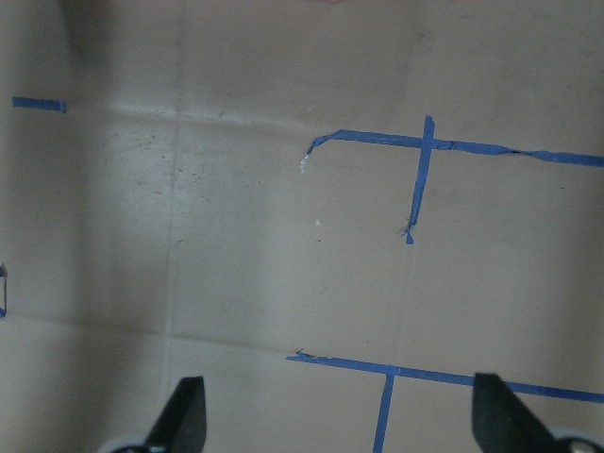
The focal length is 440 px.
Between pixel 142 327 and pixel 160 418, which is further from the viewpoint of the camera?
pixel 142 327

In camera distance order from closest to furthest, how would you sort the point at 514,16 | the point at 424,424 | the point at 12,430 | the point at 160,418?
1. the point at 160,418
2. the point at 514,16
3. the point at 424,424
4. the point at 12,430

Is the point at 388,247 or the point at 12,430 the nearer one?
the point at 388,247

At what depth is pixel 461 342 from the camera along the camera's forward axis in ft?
1.505

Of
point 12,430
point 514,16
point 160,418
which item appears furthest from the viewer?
point 12,430

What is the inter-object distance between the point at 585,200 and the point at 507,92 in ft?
0.429

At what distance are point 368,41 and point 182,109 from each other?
19.7 centimetres

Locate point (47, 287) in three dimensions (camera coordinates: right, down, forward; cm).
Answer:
(-28.6, 6.8, 48.8)

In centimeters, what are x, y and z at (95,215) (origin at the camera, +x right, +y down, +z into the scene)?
(-22.4, -1.2, 47.1)

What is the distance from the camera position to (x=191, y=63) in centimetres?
44.0

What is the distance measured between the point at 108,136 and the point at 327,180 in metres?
0.233

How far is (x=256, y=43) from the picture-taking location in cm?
43.3

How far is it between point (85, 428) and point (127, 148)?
33.0cm

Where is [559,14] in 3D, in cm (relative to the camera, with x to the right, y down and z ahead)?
(23.8, -19.8, 40.7)

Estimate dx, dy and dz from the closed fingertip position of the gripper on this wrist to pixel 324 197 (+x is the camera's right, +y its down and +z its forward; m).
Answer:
(0.009, -0.087, 0.289)

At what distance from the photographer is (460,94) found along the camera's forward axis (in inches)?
16.70

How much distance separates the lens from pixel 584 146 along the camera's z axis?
0.421 m

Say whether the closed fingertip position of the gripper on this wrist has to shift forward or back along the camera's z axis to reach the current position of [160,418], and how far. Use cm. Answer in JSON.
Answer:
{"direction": "back", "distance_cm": 4.1}

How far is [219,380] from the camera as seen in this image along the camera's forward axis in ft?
1.598

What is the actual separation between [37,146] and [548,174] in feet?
1.723

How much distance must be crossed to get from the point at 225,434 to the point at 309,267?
0.217 meters

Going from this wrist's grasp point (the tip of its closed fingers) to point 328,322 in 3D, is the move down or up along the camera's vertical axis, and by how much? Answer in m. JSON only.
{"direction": "down", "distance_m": 0.044}

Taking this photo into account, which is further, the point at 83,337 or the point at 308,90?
the point at 83,337

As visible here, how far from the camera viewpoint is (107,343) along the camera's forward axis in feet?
1.614

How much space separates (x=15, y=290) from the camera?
0.492 metres

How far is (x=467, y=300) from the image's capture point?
452mm

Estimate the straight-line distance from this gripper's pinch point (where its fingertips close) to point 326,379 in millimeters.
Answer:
335
